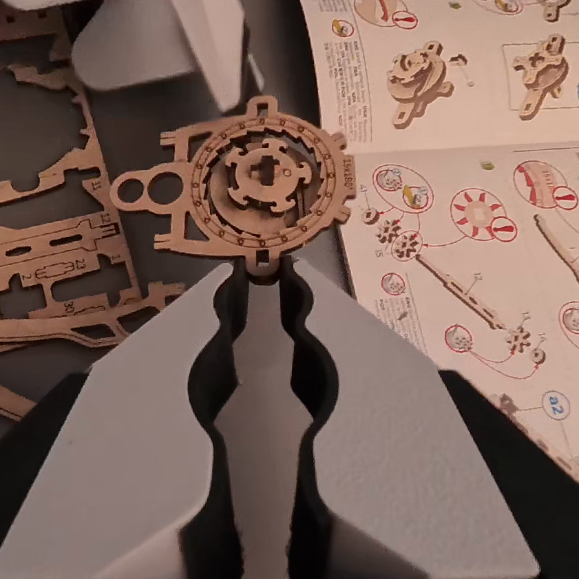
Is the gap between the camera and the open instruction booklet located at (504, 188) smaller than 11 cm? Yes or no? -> no
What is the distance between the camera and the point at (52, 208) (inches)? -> 7.6 in, roughly.
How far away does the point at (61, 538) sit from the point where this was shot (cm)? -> It's roughly 6.6 cm from the lens.
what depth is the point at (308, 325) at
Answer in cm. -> Close to 10.7 cm.
